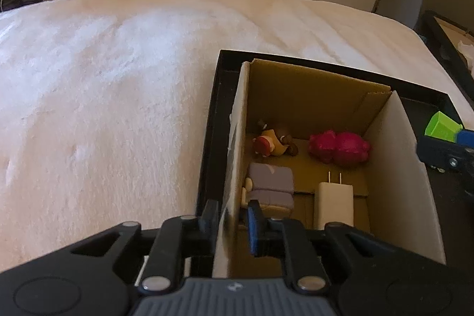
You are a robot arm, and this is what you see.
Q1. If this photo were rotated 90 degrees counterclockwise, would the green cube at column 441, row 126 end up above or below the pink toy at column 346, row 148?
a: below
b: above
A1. b

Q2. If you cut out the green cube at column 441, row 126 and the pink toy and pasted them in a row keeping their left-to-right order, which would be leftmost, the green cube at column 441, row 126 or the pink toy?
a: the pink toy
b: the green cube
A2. a

